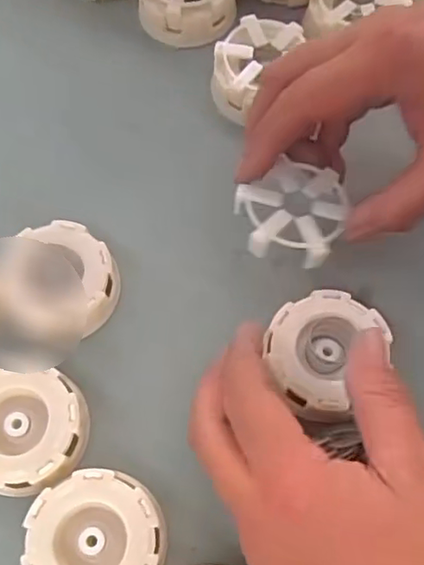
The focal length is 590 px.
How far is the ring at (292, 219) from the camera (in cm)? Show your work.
Endpoints: (234, 208), (349, 208)
True size ≈ 5.8 cm
Size in pixels = 349 − 234 = 115 px
Depth = focal length × true size / size in pixels = 590 × 5.8 / 115 = 29.8 cm
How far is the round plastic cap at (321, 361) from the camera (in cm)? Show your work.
Endpoints: (350, 294), (291, 406)
True size ≈ 6.4 cm
Size in pixels = √((350 − 291)² + (406 − 294)²) = 127 px
Depth = focal length × true size / size in pixels = 590 × 6.4 / 127 = 29.7 cm
